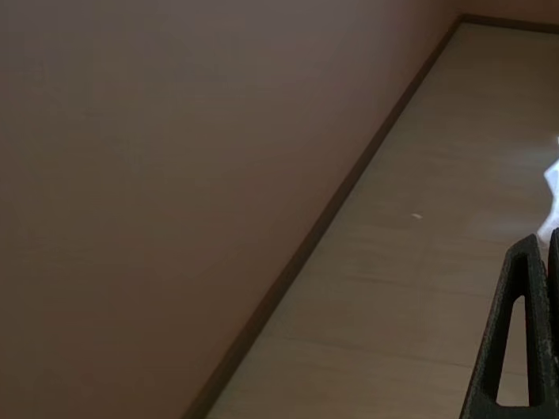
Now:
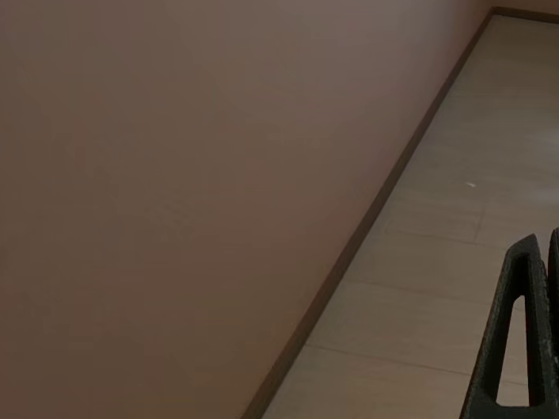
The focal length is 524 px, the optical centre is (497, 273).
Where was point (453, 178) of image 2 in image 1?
[398, 209]
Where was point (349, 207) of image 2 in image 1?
[266, 252]
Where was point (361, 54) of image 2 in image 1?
[270, 83]
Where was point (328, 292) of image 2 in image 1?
[239, 352]
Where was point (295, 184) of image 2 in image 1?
[176, 242]
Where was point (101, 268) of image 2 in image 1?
out of view
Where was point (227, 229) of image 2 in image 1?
[60, 313]
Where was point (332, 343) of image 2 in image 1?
[238, 414]
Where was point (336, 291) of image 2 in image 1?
[250, 348]
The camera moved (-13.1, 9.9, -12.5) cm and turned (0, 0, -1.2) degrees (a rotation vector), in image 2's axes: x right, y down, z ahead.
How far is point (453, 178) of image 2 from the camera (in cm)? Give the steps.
Match in image 1: (398, 209)
Lens distortion: small
Without the rotation = (398, 209) rotated by (0, 0, 1.2) degrees = (399, 207)
Parallax in x = 399 - 453 = -54 px
Pixels from centre = 399 - 497 = -98 px
Depth = (focal length * move right - pixels from centre * move ahead) / parallax = (524 * (-13.1) - (-98) * (-12.5)) / (-54) = (-6864.4 - 1225) / (-54) = -8089.4 / (-54) = 149.8 cm
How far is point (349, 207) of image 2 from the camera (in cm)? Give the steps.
Match in image 1: (266, 252)
Lens distortion: small
Without the rotation = (266, 252) rotated by (0, 0, 1.2) degrees = (266, 247)
Parallax in x = 266 - 349 = -83 px
Pixels from centre = 266 - 497 = -231 px
Depth = (focal length * move right - pixels from centre * move ahead) / parallax = (524 * (-13.1) - (-231) * (-12.5)) / (-83) = (-6864.4 - 2887.5) / (-83) = -9751.9 / (-83) = 117.5 cm
